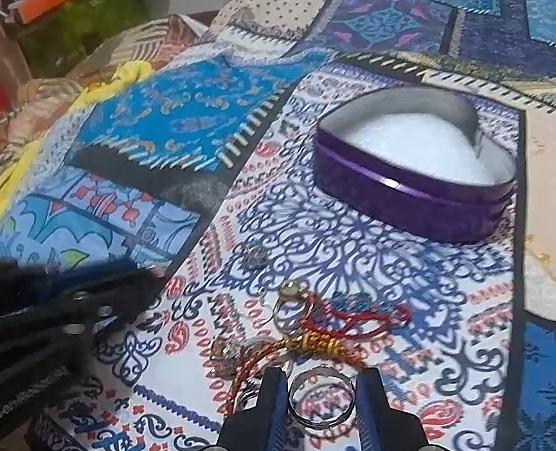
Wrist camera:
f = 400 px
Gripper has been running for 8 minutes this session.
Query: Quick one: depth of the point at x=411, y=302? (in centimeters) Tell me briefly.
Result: It's 14.7 cm away.
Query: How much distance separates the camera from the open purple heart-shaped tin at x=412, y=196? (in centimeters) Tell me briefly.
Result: Roughly 16.6 cm from the viewpoint.
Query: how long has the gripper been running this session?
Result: 8 minutes
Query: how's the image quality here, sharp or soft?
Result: It's fairly soft and grainy, with the dark shape at the left edge noticeably blurred.
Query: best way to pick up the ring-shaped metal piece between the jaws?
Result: Close gently on the band's opposite sides.
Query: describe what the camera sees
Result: A gripper is poised around a metal ring beside some red and gold jewelry on a patterned patchwork cloth, with an open purple heart-shaped container nearby.
